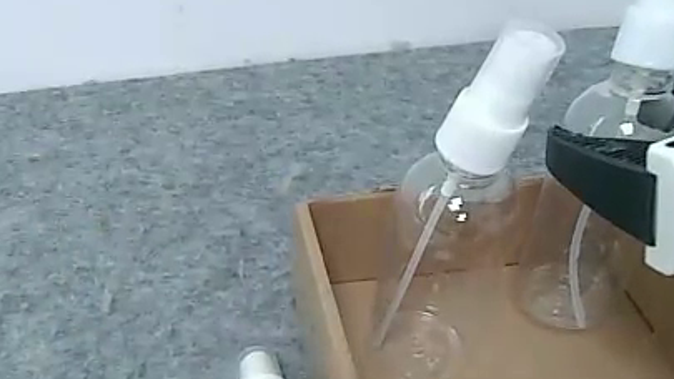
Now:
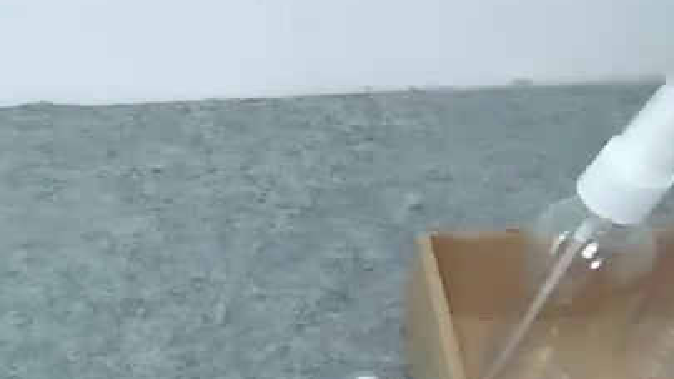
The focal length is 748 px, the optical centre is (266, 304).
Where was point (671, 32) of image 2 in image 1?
out of view
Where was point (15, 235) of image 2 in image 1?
out of view
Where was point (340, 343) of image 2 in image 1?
[231, 321]
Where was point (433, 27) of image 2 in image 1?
out of view
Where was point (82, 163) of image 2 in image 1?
out of view
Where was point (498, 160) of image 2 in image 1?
[381, 124]
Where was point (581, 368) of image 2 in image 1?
[468, 321]
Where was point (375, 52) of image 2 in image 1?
[253, 24]
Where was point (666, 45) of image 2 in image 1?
[535, 0]
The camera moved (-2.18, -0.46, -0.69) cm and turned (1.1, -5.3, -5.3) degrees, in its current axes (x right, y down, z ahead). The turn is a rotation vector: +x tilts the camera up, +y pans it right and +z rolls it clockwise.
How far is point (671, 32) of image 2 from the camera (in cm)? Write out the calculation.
Same point in image 1: out of view, so can't triangulate
Depth by eye ≈ 54.7 cm
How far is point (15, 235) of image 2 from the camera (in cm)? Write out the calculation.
Same point in image 1: out of view, so can't triangulate
Depth by eye ≈ 44.3 cm
